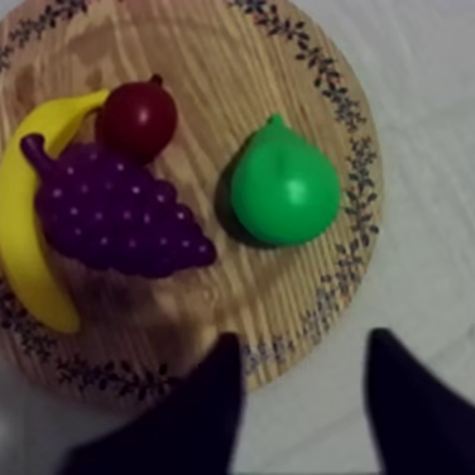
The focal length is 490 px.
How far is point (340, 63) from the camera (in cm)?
36.6
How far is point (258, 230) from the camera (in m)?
0.297
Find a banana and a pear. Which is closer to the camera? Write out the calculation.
Banana: pixel (20, 228), depth: about 25.3 cm
Pear: pixel (281, 187), depth: about 28.5 cm
Comparison: 25.3 < 28.5
Answer: banana
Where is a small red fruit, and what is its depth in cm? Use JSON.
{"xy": [137, 118], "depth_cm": 27.5}
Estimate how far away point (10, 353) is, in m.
0.269
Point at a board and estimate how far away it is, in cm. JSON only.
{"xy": [192, 77], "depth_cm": 33.7}
